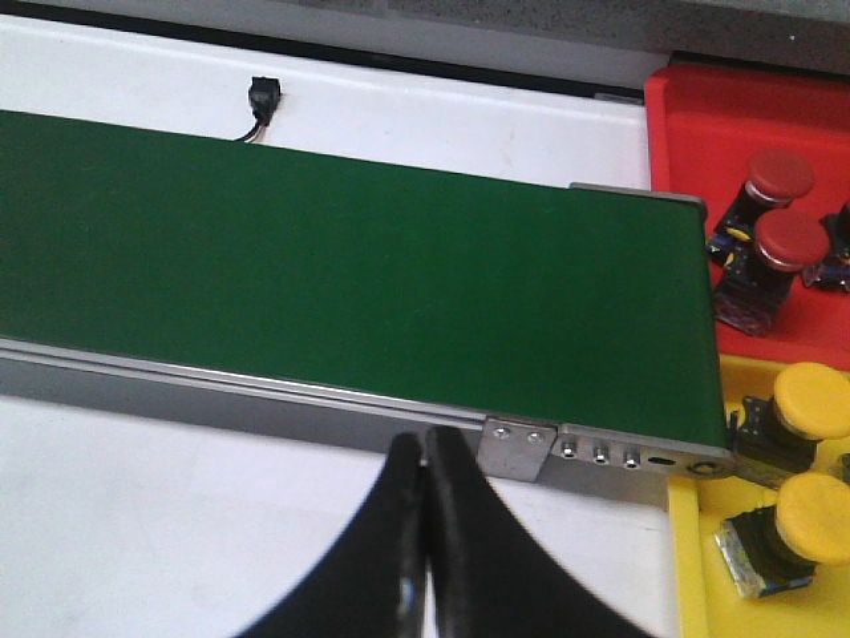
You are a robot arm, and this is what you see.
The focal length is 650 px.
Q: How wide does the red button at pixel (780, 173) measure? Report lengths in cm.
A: I'd estimate 3.5 centimeters.
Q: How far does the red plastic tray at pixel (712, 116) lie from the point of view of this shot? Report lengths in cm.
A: Roughly 51.1 centimeters from the viewpoint.
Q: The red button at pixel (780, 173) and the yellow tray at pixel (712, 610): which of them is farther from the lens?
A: That's the red button.
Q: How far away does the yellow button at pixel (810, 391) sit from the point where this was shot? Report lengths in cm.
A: Roughly 30.0 centimeters from the viewpoint.
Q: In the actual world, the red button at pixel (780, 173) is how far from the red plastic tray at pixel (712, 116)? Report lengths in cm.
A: That's roughly 15.2 centimeters.
